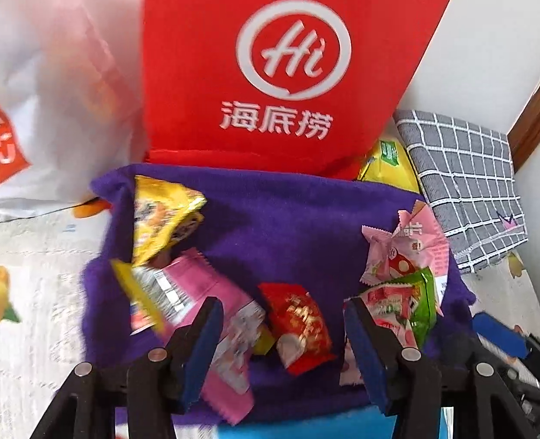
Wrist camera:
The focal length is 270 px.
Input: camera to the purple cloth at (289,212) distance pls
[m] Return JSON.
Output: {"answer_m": 0.265}
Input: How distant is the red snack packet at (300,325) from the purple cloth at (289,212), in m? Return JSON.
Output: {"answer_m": 0.125}
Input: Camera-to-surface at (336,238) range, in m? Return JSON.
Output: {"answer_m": 0.257}
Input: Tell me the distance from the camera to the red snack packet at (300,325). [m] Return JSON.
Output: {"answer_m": 0.167}
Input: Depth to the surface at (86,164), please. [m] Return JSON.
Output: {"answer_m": 0.192}
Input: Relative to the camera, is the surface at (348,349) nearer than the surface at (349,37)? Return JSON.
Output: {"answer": false}
